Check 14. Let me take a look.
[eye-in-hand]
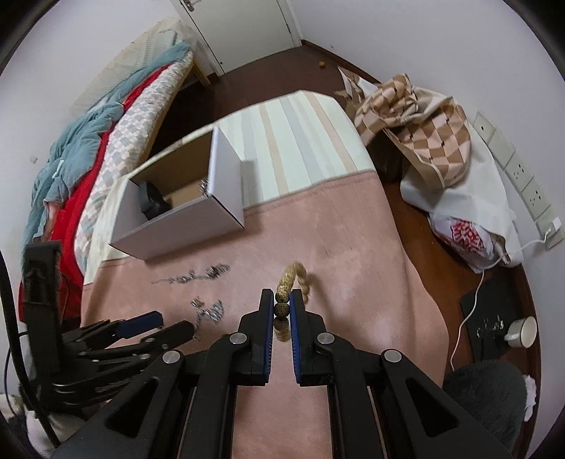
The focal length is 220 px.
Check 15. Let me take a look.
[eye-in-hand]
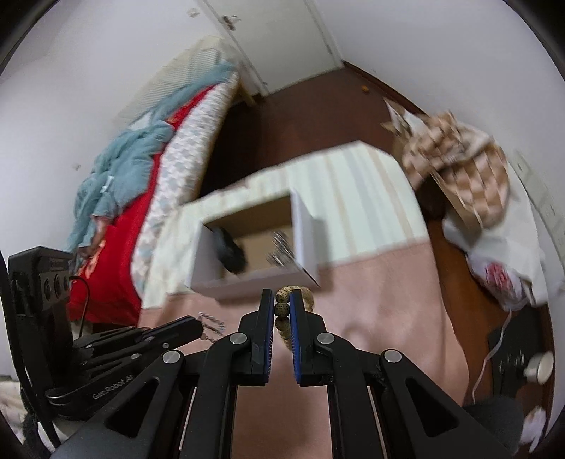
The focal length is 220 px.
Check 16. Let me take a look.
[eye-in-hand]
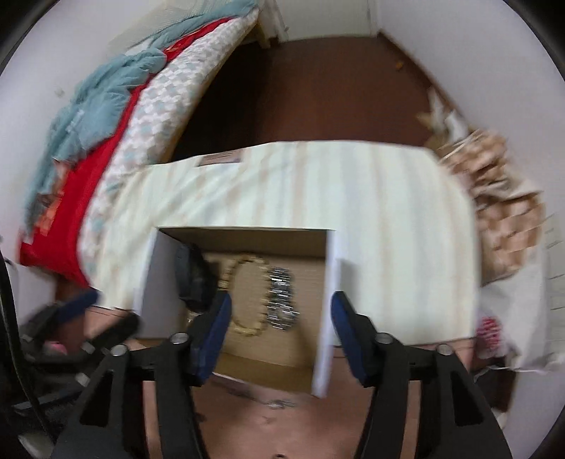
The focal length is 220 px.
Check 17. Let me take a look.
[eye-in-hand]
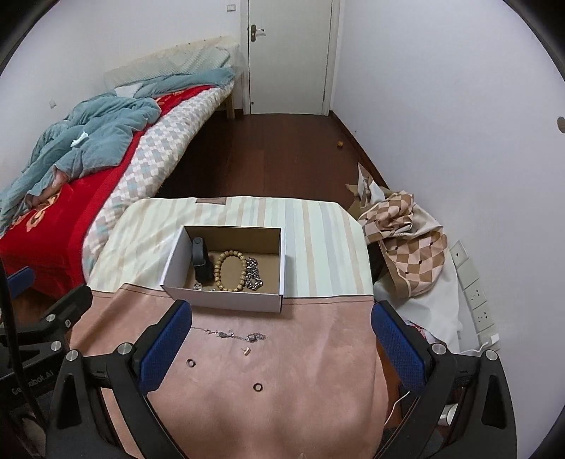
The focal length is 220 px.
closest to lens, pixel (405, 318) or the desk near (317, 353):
the desk near (317, 353)
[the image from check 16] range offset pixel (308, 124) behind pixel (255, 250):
68.1 cm
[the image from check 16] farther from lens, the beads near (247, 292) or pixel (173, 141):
pixel (173, 141)
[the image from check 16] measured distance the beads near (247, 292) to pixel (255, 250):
4.7 cm
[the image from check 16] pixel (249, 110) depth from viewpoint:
104.8 cm
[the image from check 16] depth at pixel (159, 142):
43.7 cm
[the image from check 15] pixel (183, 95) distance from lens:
141.6 cm
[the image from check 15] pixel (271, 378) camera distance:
25.0 cm
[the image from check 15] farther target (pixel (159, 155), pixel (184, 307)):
pixel (159, 155)
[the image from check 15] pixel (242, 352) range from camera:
7.2 cm
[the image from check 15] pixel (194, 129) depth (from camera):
87.3 cm
